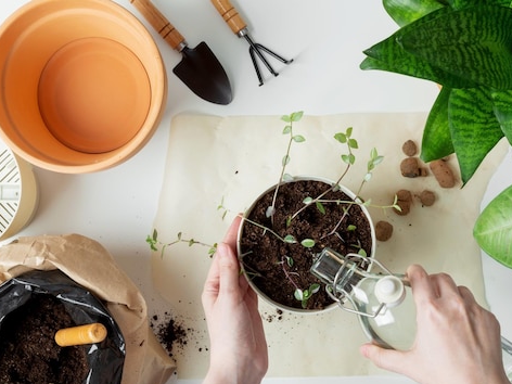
Any idea how far the parchment paper sheet at (254,170) is from the young plant sprout at (316,203)?
(A) 10 centimeters (B) 4 centimeters (C) 16 centimeters (D) 6 centimeters
Answer: C
What's the depth to the snake plant leaf at (469,45)?
(A) 82 centimeters (B) 163 centimeters
Answer: A
Report the depth value at point (193,39).
(A) 67 centimeters (B) 116 centimeters
Answer: B
From this vantage point, how far off is the parchment paper sheet?
(A) 205 centimeters (B) 66 centimeters (C) 116 centimeters (D) 361 centimeters
Answer: C
If I'm looking through this camera, how far away is the young plant sprout at (316,203)?
(A) 103 centimeters (B) 239 centimeters (C) 157 centimeters
Answer: A
At what distance from the camera does point (79,254) appear?
(A) 106 centimeters (B) 186 centimeters
Answer: A
please estimate depth for point (328,266)
(A) 17 centimeters (B) 95 centimeters (C) 30 centimeters (D) 53 centimeters
Answer: B
